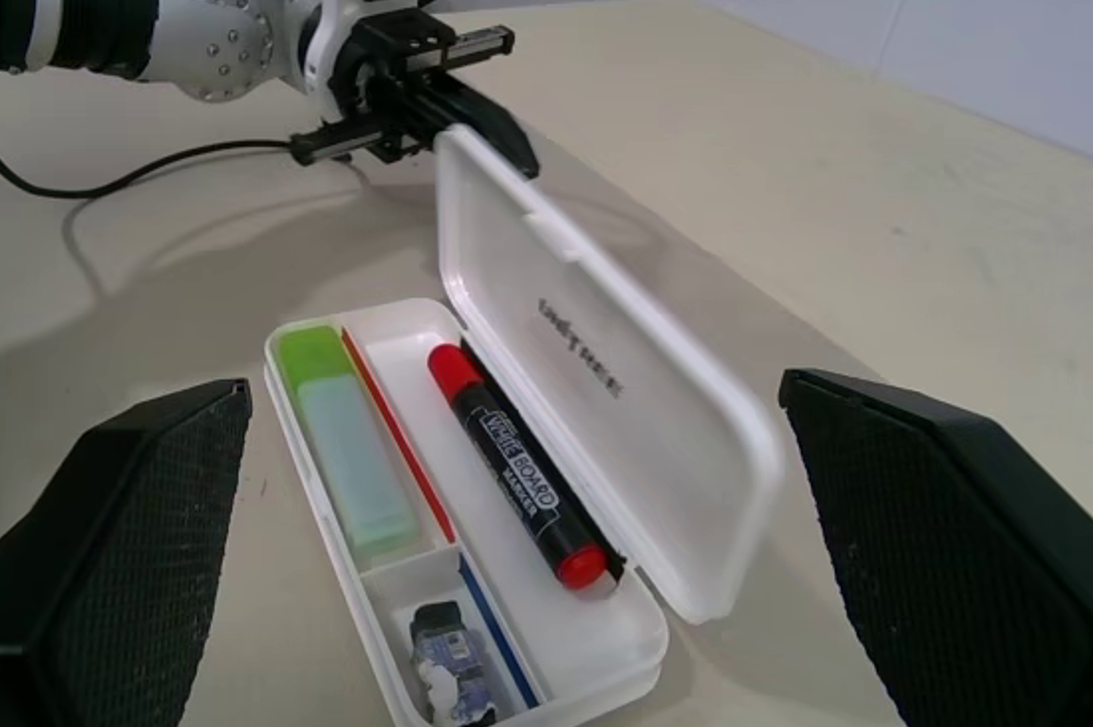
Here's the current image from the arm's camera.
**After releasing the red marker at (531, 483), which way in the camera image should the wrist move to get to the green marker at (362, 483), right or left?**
left

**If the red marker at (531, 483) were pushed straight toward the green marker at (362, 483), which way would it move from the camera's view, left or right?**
left

